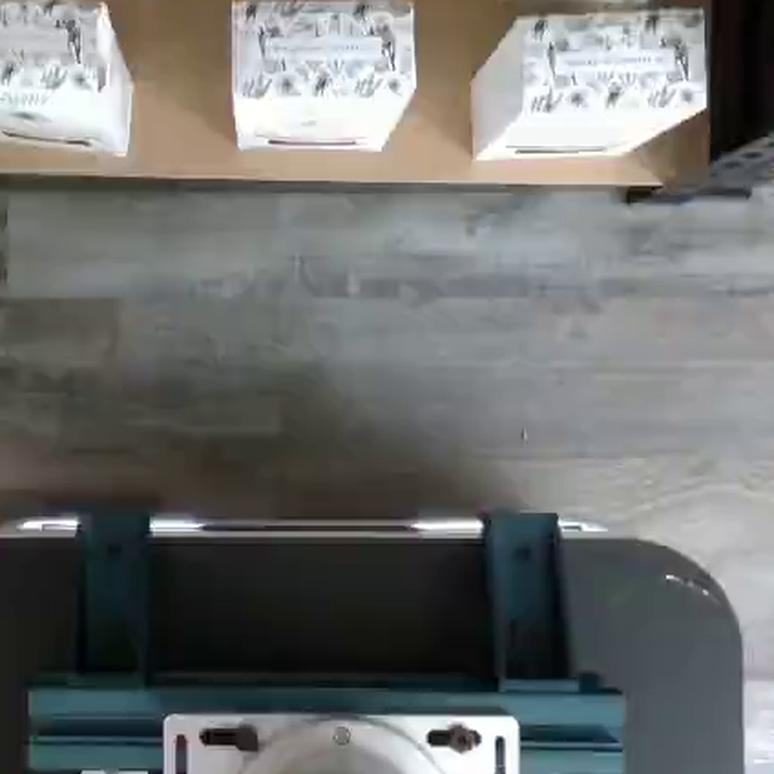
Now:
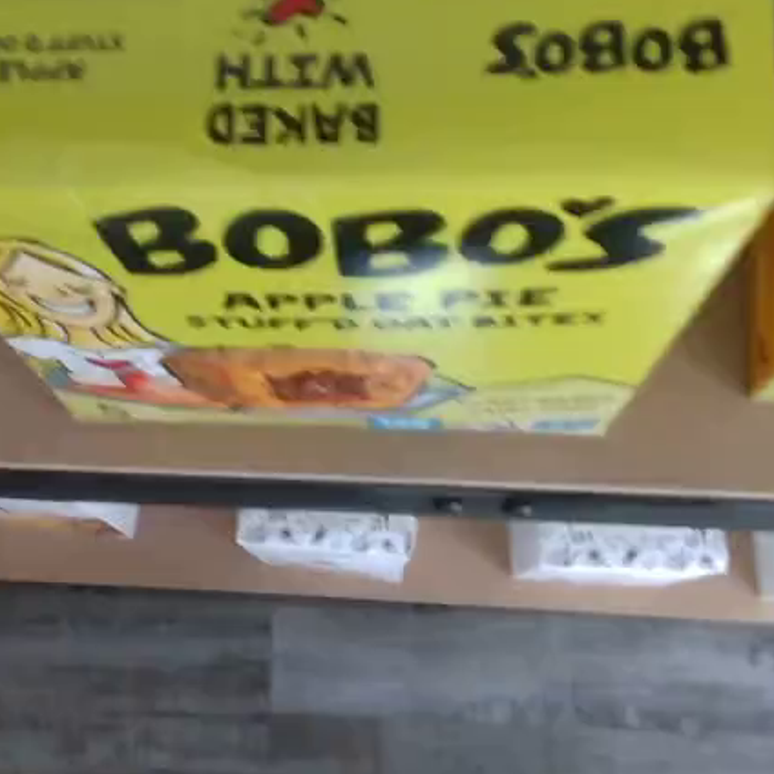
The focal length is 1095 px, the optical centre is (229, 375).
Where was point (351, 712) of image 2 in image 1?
[88, 294]
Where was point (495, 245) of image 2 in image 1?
out of view
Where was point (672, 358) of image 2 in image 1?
out of view
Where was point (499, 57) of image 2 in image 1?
out of view
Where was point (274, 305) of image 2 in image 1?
out of view
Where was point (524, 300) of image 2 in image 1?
out of view
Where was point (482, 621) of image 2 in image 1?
[217, 202]
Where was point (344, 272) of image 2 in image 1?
out of view
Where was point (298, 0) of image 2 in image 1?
out of view
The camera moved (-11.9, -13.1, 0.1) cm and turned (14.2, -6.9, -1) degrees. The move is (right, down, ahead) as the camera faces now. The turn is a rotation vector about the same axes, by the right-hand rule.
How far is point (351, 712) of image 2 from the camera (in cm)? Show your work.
Match in image 1: (88, 294)
Lens distortion: small
Without the rotation = (88, 294) rotated by (-14.2, 6.9, 1) degrees = (219, 566)
Parallax in y = 566 - 712 = -146 px
Pixels from centre = 566 - 375 = 191 px
Depth = (focal length * move down - pixels from centre * move ahead) / parallax = (1095 * (-13.1) - 191 * 0.1) / (-146) = (-14344.5 - 19.1) / (-146) = -14363.6 / (-146) = 98.4 cm
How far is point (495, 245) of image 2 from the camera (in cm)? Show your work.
Match in image 1: out of view, so can't triangulate
Estimated depth ~ 19.5 cm
